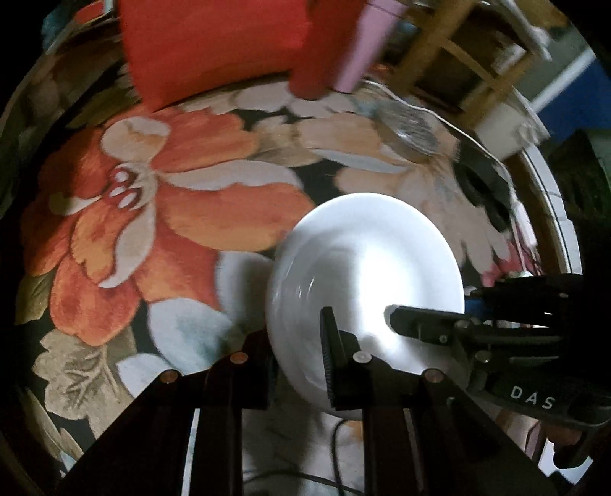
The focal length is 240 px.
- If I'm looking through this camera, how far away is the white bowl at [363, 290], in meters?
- About 0.140m.
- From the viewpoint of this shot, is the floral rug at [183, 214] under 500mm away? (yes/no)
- yes
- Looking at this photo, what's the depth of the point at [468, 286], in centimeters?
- The camera is 29.7cm from the point at [468, 286].
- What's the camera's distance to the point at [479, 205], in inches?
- Maybe 14.9in.
